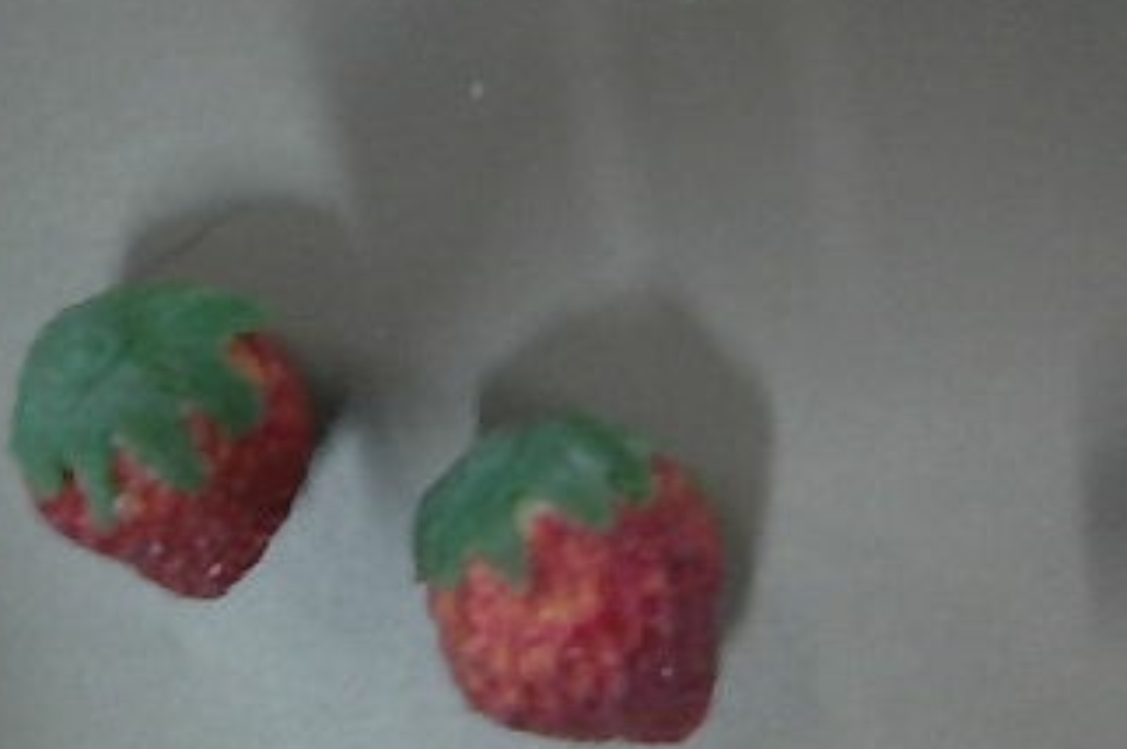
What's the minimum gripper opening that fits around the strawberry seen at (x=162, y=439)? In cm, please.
3.2 cm

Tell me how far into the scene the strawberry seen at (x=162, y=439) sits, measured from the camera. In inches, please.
6.5 in

